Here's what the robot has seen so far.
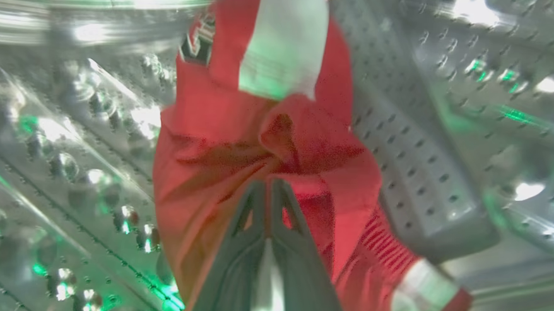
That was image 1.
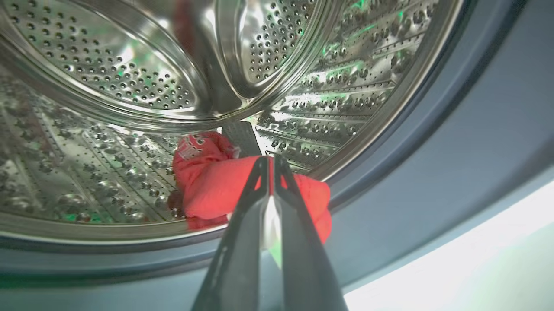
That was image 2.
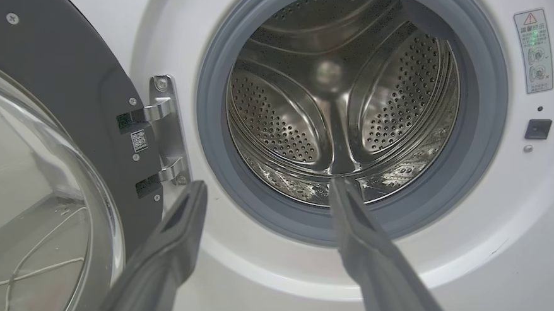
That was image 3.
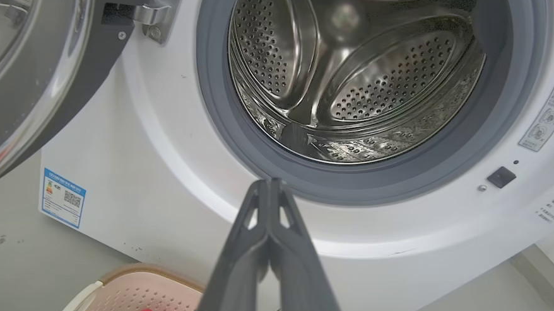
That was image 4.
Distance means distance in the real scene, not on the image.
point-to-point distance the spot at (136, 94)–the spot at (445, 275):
18.5 inches
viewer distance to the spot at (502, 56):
12.3 inches
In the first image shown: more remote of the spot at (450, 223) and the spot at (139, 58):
The spot at (139, 58)
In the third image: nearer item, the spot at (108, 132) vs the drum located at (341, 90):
The spot at (108, 132)
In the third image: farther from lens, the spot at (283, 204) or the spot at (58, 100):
The spot at (283, 204)
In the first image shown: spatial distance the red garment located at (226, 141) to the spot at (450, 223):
5.5 inches
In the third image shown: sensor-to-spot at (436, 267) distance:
16.4 inches
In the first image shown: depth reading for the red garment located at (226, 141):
6.5 inches
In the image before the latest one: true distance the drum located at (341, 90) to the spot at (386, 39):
5.5 inches
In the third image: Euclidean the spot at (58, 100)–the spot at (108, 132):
2.0 inches
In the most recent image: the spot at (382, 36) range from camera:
26.2 inches
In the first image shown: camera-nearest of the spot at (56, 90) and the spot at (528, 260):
The spot at (528, 260)
